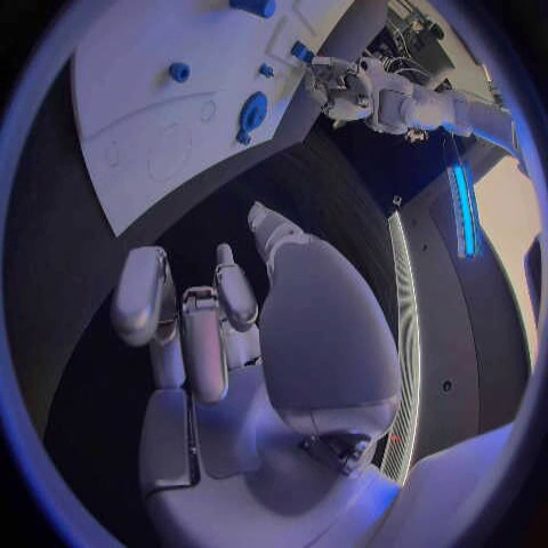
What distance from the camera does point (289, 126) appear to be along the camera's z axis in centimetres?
39.0

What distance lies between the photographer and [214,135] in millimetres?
180

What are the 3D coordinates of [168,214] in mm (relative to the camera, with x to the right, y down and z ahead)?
(-164, -78, 213)

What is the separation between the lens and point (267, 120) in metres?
0.27

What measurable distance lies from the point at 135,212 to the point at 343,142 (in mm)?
2635

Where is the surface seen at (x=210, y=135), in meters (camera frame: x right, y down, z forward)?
(-0.082, -0.155, 0.173)

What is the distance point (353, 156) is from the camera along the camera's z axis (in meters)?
1.92

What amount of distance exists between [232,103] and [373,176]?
267.2cm

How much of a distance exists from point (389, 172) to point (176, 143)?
2805mm

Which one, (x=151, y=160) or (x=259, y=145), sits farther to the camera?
(x=259, y=145)

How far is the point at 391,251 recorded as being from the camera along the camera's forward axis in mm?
1691

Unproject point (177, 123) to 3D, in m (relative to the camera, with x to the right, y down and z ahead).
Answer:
(-0.097, -0.127, 0.116)

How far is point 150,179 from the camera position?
13.3 centimetres

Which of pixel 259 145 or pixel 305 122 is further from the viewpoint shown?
pixel 305 122

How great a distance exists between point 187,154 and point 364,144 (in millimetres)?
2609

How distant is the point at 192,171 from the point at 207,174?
54mm

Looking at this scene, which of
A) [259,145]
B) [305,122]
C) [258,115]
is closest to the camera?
[258,115]

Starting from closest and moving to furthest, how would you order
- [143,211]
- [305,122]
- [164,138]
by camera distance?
1. [164,138]
2. [143,211]
3. [305,122]

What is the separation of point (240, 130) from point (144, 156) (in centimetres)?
16.9

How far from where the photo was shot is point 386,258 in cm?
151.7

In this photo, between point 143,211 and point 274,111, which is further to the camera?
point 274,111

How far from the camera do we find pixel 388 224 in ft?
6.73

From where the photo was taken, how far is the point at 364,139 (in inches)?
66.51
